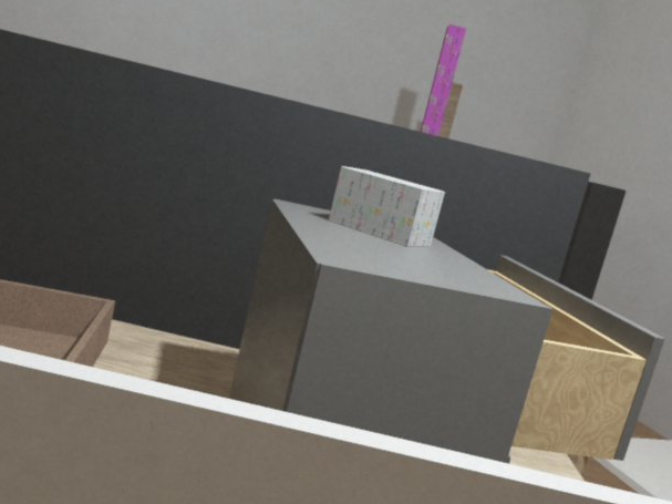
The distance from the box at [386, 207] to the point at [659, 458] is 125 cm.
Measured from the camera, the box at [386, 207] is 86 cm away.
In camera coordinates, the point at [76, 275] has a depth of 146 cm.
Checking the point at [440, 417] against the point at [47, 299], the one with less depth is the point at [440, 417].
The range from the camera to the point at [659, 458] is 168 cm.
In camera coordinates, the point at [207, 283] has a depth of 146 cm.
The point at [568, 336] is at a depth of 85 cm.
The point at [47, 215] is at a depth of 144 cm.
